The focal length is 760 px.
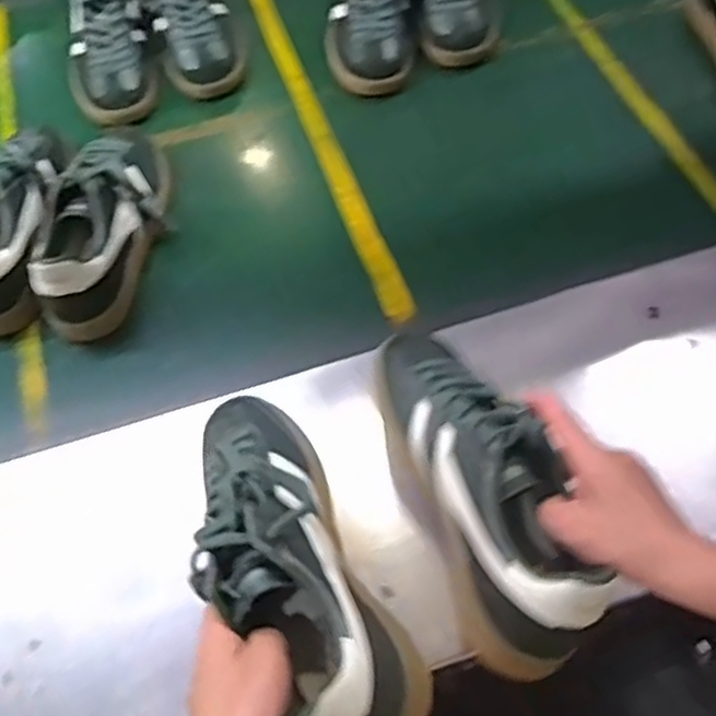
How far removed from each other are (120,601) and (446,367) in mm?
304

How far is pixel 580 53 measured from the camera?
88.0 cm

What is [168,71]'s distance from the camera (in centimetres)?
91.8

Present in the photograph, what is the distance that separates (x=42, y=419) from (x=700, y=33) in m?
0.83

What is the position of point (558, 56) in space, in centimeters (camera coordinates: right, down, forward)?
(23.2, -34.9, 88.3)

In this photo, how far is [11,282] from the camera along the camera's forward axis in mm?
707

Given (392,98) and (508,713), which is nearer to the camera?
(508,713)

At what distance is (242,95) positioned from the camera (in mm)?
942

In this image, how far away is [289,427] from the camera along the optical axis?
0.56m

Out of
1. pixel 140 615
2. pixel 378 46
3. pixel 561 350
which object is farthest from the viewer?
pixel 378 46

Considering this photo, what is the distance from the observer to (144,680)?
550 millimetres

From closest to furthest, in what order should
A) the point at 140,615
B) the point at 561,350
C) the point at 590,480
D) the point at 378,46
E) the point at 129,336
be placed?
the point at 590,480
the point at 140,615
the point at 561,350
the point at 129,336
the point at 378,46

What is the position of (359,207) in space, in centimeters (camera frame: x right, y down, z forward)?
(0.1, -15.9, 80.1)

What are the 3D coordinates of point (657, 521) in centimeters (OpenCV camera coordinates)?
(16.8, 9.2, 42.6)

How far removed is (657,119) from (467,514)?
54.0cm

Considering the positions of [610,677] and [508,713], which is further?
[508,713]

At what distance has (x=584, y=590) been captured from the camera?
1.385 feet

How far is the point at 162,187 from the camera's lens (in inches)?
31.69

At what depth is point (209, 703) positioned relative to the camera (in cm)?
41.6

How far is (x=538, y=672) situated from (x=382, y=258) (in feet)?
1.38

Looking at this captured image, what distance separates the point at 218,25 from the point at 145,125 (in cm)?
14.8

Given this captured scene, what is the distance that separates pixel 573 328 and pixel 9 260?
0.51 m

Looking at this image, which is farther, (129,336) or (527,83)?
(527,83)
